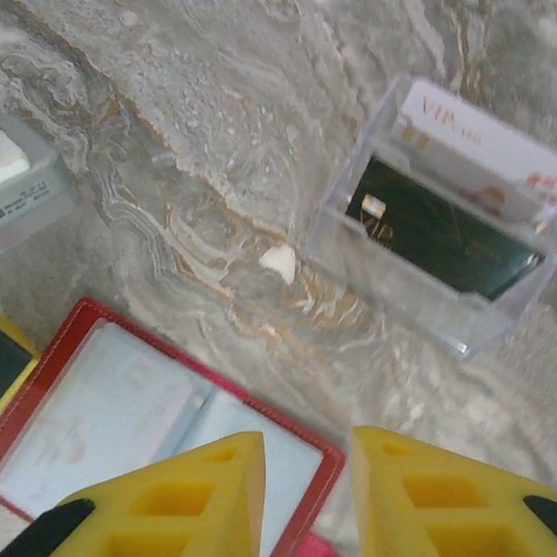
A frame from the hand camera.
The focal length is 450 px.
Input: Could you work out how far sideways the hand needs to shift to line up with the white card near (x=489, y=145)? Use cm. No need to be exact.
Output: 8 cm to the right, approximately.
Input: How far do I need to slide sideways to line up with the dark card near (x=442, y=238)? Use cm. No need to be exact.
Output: I'd say 6 cm to the right.
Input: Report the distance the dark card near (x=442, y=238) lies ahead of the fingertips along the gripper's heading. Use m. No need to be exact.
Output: About 0.13 m, forward only.
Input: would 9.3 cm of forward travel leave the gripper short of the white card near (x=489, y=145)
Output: Yes.
